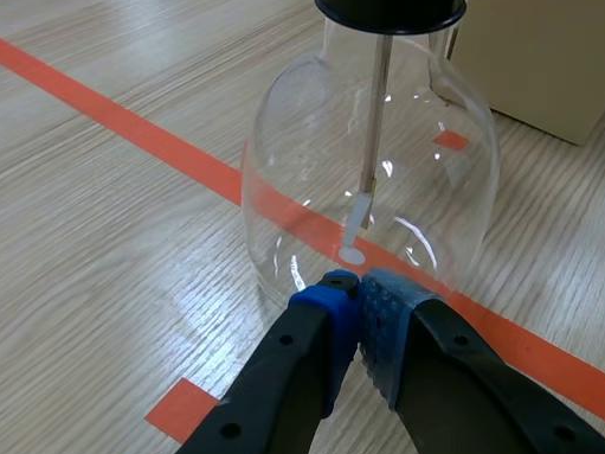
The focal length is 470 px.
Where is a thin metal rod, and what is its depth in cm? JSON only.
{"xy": [384, 42], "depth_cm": 11.7}
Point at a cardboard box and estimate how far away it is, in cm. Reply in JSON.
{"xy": [547, 45], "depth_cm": 25.6}
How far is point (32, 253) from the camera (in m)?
0.213
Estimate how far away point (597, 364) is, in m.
0.187
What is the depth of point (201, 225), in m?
0.228
